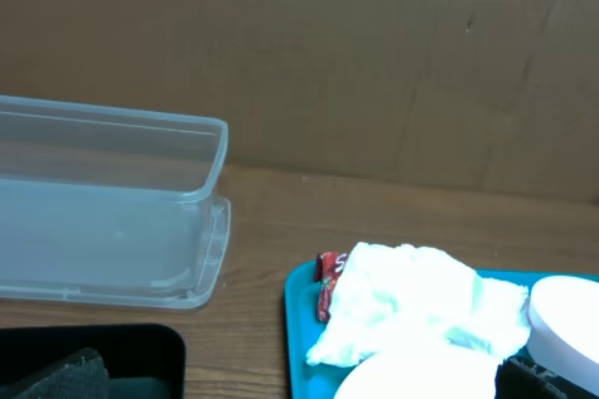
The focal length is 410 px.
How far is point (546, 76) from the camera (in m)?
0.561
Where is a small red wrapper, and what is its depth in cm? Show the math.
Pixel: (332, 259)
Edge pixels: (316, 308), (334, 252)
Apparent size = √((334 − 316)² + (308 − 252)²) = 59 px
True size ≈ 4.9 cm
Depth = focal length × true size ÷ apparent size = 410 × 4.9 ÷ 59 = 34.1 cm
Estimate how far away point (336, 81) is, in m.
0.553
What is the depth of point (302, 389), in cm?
27.6
